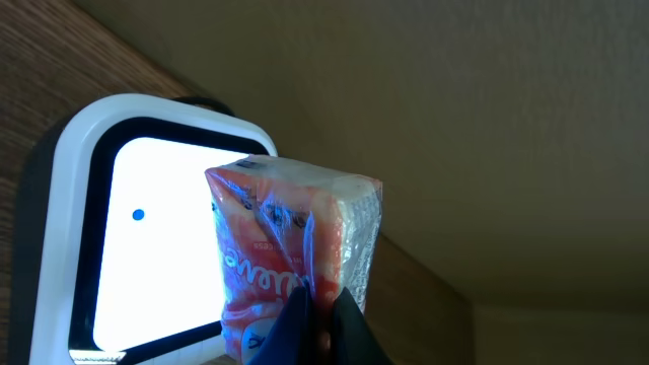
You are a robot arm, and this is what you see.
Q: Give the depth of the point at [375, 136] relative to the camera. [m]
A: Maybe 0.251 m.
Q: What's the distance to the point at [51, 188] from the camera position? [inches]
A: The depth is 4.0 in.
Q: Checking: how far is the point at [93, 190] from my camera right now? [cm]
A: The depth is 10.9 cm.
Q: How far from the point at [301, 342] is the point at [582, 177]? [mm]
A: Straight line: 294 mm.
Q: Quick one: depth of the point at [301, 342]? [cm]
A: Maybe 6.5 cm.
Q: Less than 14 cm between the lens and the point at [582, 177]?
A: nope
